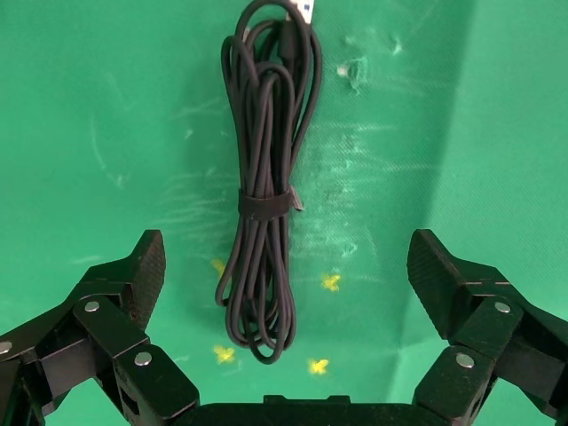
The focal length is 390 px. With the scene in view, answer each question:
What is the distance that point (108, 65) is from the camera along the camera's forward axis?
0.637 ft

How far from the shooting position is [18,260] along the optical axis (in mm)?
228

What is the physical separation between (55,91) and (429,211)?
0.212 m

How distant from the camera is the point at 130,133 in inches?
8.07

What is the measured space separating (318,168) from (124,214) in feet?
0.372

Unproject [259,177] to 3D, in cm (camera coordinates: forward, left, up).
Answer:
(18.8, 1.2, 1.8)

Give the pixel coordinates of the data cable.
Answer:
(268, 183)

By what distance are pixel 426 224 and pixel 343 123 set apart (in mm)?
74

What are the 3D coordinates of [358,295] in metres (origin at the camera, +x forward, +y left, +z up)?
(0.234, -0.044, -0.049)

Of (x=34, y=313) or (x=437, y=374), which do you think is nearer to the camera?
(x=437, y=374)

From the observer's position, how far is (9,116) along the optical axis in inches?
7.95

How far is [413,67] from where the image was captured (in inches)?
7.67

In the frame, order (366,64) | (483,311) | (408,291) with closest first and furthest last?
1. (483,311)
2. (366,64)
3. (408,291)

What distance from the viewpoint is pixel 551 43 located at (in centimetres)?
19.2

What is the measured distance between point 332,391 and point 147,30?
0.243m

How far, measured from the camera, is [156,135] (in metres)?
0.205

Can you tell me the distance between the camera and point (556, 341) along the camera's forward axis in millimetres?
99

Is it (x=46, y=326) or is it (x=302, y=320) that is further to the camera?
(x=302, y=320)
